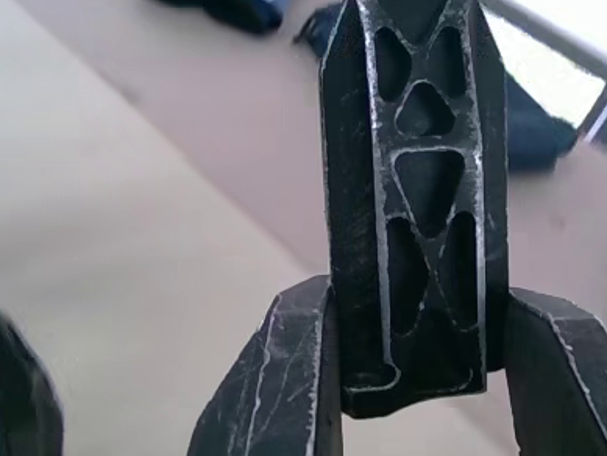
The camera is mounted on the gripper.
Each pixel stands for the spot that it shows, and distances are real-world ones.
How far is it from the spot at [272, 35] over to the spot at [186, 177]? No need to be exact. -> about 24 cm
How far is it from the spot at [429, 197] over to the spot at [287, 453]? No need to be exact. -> about 4 cm
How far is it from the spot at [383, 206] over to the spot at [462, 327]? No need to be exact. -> about 2 cm
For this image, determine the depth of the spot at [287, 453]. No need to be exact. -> about 6 cm
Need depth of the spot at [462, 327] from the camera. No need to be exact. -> about 9 cm
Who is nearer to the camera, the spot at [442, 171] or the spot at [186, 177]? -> the spot at [442, 171]
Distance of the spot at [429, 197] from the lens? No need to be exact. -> about 9 cm
